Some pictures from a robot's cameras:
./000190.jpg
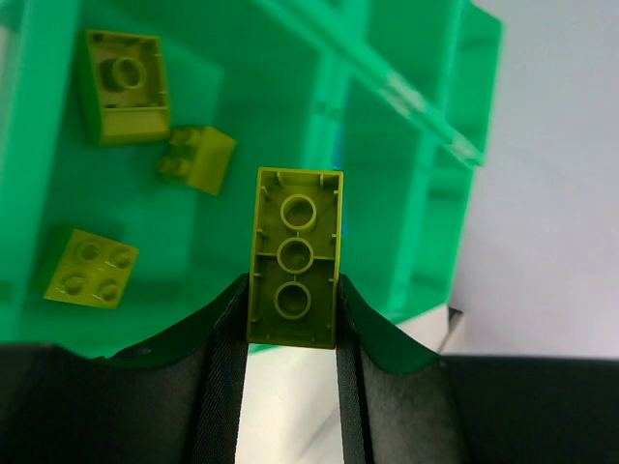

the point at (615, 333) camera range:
52.0 cm
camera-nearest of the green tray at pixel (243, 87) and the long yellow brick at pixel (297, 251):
the long yellow brick
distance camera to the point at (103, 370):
4.1 cm
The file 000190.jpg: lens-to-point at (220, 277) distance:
20.5 cm
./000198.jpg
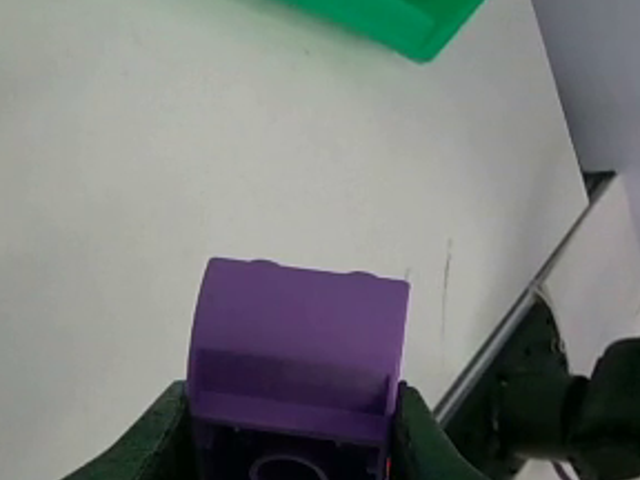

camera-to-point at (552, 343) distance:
68.9 cm
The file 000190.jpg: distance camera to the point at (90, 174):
17.7 cm
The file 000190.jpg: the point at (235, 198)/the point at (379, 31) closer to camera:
the point at (235, 198)
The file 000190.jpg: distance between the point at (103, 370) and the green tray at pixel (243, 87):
19.2 cm
